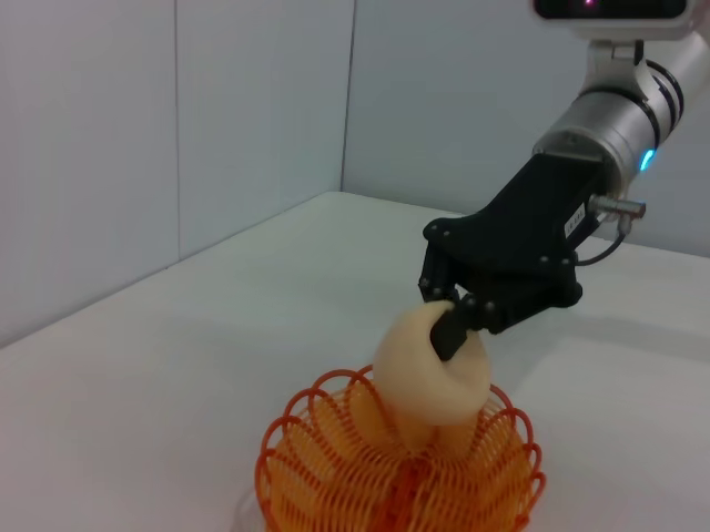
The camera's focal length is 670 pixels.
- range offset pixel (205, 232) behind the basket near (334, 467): 33.9 centimetres
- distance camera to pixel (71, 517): 36.4 centimetres
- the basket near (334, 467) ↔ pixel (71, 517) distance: 14.2 centimetres
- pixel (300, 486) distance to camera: 35.9 centimetres
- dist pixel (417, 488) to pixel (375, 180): 68.4 centimetres
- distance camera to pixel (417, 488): 37.1 centimetres
